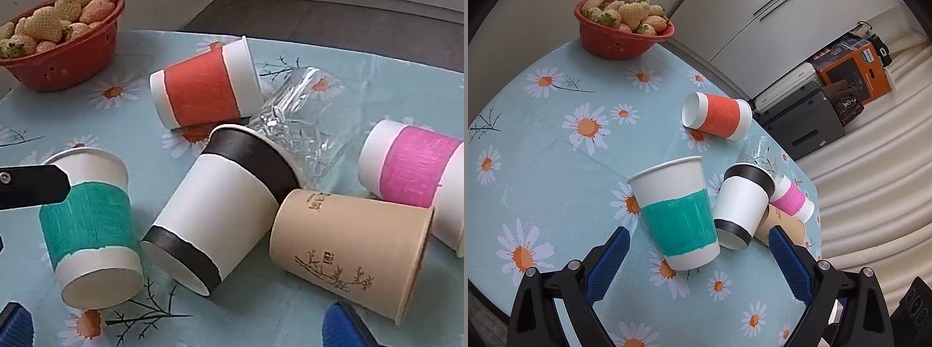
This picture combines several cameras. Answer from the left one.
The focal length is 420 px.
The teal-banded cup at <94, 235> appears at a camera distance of 25 centimeters.
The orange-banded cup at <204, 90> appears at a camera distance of 34 centimeters.
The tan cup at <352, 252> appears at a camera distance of 21 centimeters.
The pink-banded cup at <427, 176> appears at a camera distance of 23 centimeters.
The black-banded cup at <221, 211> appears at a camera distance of 24 centimeters.
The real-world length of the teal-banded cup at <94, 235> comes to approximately 11 centimeters.
